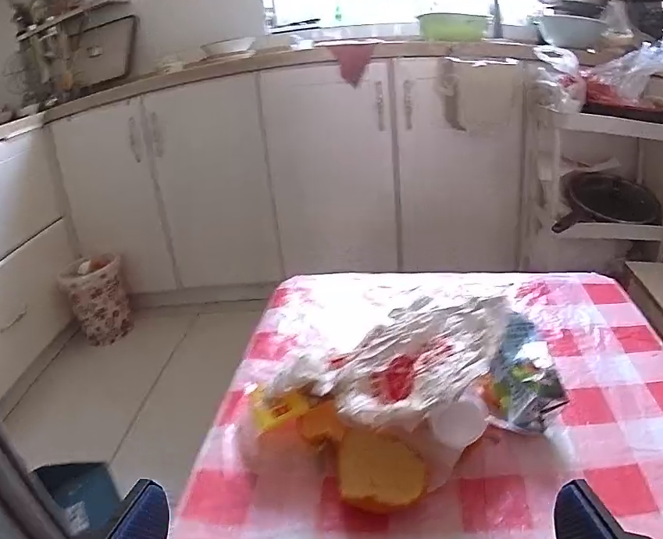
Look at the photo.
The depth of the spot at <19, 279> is 1.23 m.
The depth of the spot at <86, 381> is 1.28 m.
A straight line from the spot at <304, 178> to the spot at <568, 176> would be 0.76 m long.
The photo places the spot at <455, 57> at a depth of 1.19 m.
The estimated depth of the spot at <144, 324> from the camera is 1.54 m.
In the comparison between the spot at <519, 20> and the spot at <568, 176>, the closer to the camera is the spot at <568, 176>.
